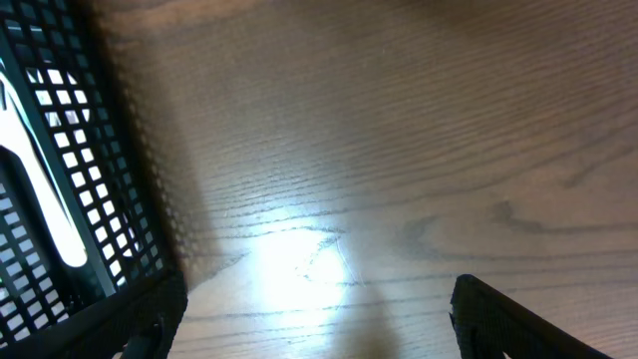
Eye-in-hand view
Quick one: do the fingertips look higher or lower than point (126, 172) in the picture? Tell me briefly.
The fingertips are lower in the picture.
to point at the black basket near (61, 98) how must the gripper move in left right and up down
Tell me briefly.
The move is 15.2 cm to the left and 3.5 cm up.
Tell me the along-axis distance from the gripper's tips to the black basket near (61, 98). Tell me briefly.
Around 12.0 cm to go.
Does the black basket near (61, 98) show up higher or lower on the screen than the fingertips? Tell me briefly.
The black basket near (61, 98) is higher in the picture.
